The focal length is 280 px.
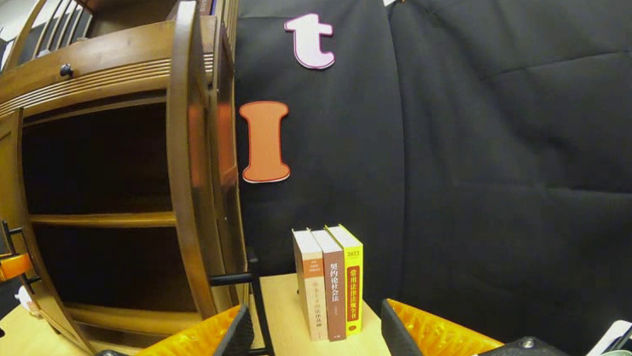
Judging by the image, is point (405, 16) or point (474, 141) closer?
point (474, 141)

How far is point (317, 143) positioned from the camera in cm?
101.1

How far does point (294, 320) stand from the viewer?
0.647m

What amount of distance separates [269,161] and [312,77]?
405mm

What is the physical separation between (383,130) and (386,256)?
1.957ft

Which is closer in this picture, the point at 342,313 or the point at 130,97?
the point at 130,97

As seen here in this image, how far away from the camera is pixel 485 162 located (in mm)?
748

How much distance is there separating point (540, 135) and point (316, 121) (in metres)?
0.767

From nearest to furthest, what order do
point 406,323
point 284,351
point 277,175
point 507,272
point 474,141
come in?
point 406,323 < point 284,351 < point 507,272 < point 474,141 < point 277,175

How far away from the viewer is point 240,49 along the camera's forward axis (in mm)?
911

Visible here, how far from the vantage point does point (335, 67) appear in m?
1.013

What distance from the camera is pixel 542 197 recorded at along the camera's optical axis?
55.4 centimetres

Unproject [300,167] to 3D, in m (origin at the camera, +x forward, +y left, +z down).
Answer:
(1.002, 0.056, -0.042)

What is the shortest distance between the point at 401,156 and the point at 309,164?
1.267 feet

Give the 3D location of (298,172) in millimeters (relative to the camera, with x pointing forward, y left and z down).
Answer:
(1000, 65, -21)

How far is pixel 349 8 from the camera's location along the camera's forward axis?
1.035 metres

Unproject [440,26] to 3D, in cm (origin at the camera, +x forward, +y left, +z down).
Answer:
(85.3, -50.0, -68.6)

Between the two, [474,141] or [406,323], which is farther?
[474,141]

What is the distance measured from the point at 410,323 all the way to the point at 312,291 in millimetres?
458

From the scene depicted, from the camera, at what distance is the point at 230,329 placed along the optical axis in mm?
110

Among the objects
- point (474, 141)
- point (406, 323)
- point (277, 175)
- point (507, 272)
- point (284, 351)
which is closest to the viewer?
point (406, 323)

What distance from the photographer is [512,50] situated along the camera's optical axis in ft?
1.910

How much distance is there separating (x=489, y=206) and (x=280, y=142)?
75.8 cm
